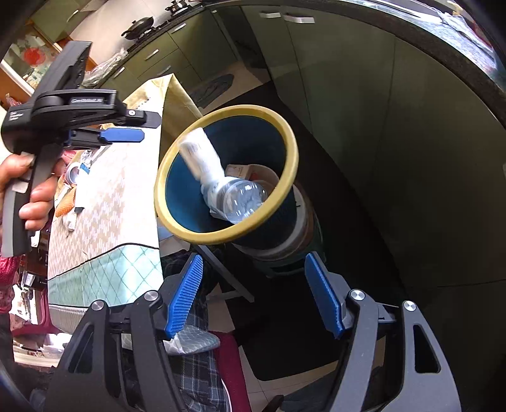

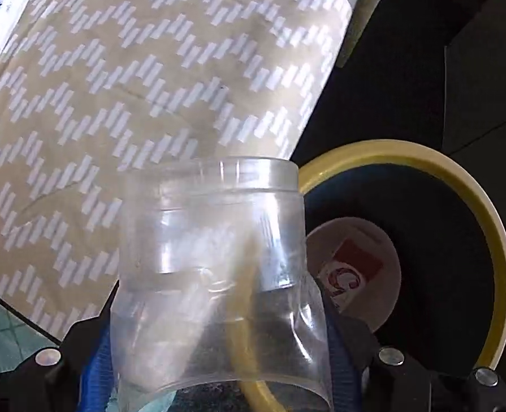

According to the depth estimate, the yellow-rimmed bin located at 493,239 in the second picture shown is 24 cm from the camera.
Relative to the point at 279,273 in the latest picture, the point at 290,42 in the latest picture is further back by 11 cm.
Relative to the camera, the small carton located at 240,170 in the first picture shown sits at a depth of 39 cm.
